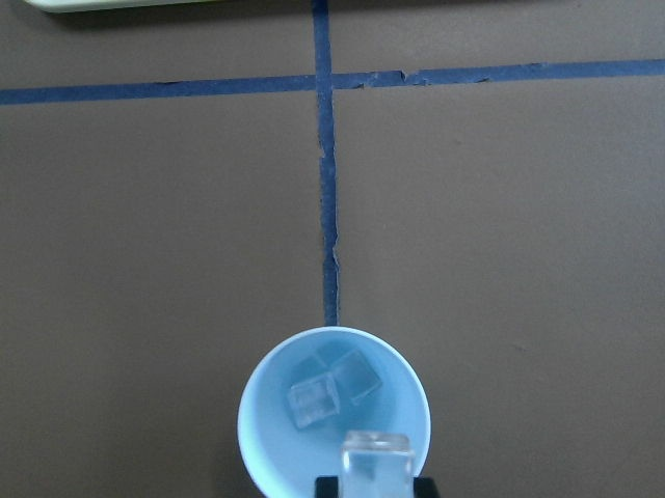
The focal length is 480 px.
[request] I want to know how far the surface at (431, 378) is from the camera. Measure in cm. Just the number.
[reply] 27.6
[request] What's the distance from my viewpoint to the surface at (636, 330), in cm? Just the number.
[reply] 27.6
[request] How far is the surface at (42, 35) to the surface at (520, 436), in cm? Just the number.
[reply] 37.6
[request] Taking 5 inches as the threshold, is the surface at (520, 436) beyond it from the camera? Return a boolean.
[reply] true
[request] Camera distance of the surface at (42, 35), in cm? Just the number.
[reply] 30.0
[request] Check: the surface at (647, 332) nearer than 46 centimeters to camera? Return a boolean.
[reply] true
